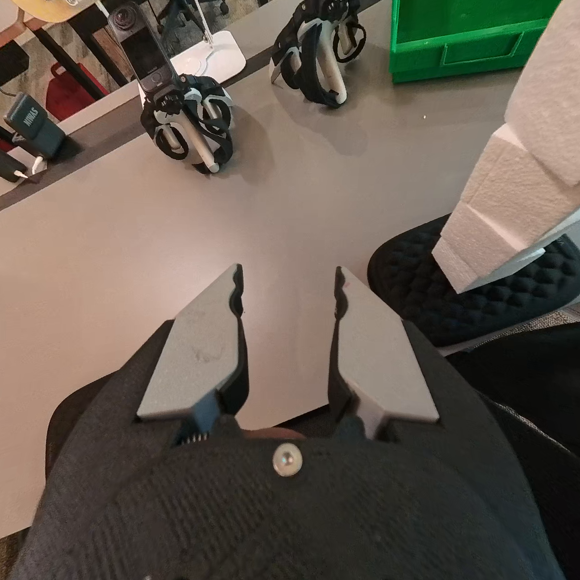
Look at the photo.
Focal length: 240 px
**Question:** What's the as-the-crow-flies distance from the surface at (162, 60) to the surface at (320, 73)? Give it in millimetres.
**Answer:** Approximately 257 mm

**Question:** Estimate depth: the surface at (124, 184). Give it in millimetres.
**Answer:** Approximately 440 mm

**Question:** What's nearer the camera in this picture, the surface at (240, 28) or the surface at (99, 273)?
**Answer:** The surface at (99, 273)

**Question:** Tell me the distance from the viewpoint to the surface at (55, 29). Give it in millimetres.
**Answer:** Approximately 2827 mm

**Question:** Where along the depth axis is the surface at (174, 7), counting from the camera? Give it in millimetres.
**Answer:** Approximately 1922 mm

**Question:** Work out how far the surface at (162, 60) is from the camera's viewpoint. Give it in millimetres.
**Answer:** Approximately 284 mm

**Question:** Distance between the surface at (55, 29) and the surface at (99, 273) please
Give it in millimetres.
**Answer:** Approximately 4563 mm

